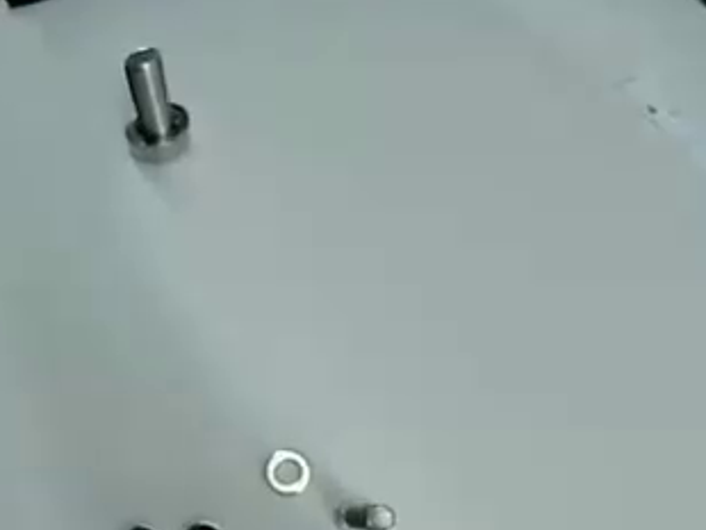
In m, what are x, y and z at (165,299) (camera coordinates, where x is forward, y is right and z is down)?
(0.217, -0.089, 0.014)

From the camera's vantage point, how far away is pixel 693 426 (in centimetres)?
22.3

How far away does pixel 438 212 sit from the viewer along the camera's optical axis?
10.37 inches

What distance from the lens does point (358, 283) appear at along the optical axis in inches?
9.24

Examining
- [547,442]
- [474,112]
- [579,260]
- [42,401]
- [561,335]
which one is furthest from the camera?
[474,112]

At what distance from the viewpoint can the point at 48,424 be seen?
180 millimetres

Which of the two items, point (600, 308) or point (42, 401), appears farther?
point (600, 308)

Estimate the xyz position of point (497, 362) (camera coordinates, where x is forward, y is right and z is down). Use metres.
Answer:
(0.224, 0.071, 0.046)

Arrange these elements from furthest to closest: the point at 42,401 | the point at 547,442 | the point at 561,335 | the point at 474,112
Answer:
1. the point at 474,112
2. the point at 561,335
3. the point at 547,442
4. the point at 42,401

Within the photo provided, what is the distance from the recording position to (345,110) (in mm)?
295

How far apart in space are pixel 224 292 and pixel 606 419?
20.5 cm

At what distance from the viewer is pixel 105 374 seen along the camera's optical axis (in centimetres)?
19.5

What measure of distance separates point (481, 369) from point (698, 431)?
15.2 cm

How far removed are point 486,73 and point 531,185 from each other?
111 millimetres

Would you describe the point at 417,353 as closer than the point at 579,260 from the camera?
Yes

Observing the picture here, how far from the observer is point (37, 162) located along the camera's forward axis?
251mm

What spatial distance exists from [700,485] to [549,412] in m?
0.12

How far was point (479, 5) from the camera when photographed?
15.77 inches

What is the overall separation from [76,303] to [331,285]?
0.13 m

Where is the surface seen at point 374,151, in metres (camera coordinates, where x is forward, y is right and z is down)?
(0.280, 0.013, -0.068)

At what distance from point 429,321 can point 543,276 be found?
7.6cm

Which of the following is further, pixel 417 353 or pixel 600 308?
pixel 600 308

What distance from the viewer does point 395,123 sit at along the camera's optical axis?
0.966 ft
